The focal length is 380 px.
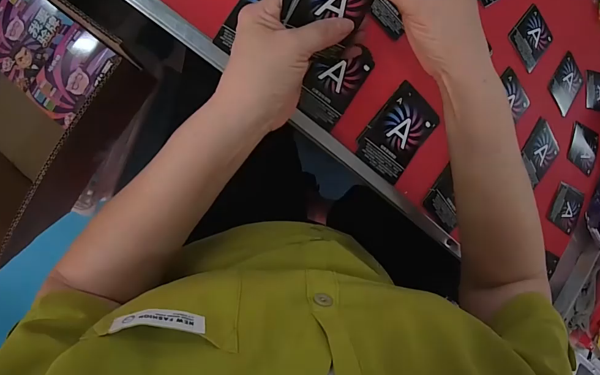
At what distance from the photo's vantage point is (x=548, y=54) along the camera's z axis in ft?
1.342

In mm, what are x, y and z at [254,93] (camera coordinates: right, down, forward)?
(-30, -62, 243)

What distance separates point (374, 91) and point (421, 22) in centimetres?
13.4

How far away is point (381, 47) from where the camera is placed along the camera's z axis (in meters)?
0.350

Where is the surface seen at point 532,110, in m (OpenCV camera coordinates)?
(0.304, -0.091, 0.416)

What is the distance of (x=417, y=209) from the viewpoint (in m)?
0.391

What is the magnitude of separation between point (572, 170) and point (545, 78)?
5.87 inches

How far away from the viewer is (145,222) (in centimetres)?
25.1

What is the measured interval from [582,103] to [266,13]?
49.9 centimetres

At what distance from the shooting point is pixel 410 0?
22.4cm

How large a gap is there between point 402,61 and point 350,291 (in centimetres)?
23.3

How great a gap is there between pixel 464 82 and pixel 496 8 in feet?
0.753

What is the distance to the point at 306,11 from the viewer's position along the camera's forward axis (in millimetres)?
252

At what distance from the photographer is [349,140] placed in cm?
36.4

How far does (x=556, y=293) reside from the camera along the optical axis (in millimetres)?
495

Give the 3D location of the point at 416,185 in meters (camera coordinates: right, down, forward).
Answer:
(0.124, 0.000, 0.388)

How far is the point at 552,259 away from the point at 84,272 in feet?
1.971

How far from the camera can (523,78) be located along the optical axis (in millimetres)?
405
